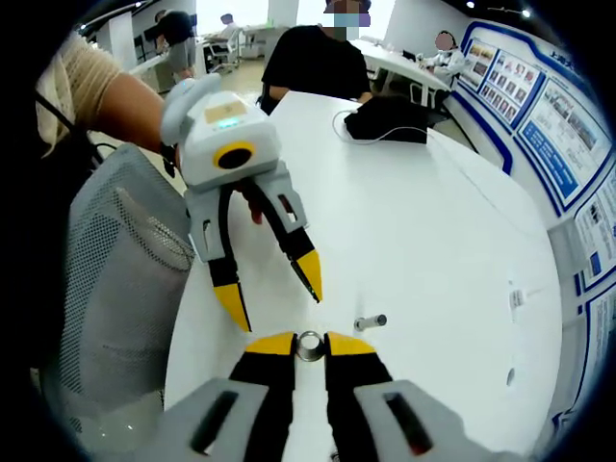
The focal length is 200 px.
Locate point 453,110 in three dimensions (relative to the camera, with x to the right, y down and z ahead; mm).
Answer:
(2520, -2266, 2392)

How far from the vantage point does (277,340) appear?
0.088 meters

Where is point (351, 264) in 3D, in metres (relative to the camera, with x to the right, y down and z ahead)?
(0.052, 0.034, 0.257)

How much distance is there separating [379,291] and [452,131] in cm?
331.6

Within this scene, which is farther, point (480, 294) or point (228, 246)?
point (480, 294)

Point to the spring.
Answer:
(310,345)

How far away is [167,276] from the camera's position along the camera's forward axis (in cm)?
25.4

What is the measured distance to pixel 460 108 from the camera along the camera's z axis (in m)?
2.192

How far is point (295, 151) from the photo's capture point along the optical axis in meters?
0.345

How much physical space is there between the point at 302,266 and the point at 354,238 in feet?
0.406

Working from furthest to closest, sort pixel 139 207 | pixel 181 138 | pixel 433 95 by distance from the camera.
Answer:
pixel 433 95
pixel 139 207
pixel 181 138

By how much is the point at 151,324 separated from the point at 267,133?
278 mm

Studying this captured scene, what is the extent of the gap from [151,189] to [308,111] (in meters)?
0.402

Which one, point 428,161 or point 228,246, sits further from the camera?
point 428,161

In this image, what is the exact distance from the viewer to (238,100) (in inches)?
4.01

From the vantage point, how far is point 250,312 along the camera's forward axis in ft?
0.701

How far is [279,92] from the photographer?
28.38 inches

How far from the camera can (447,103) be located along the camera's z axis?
8.360 ft
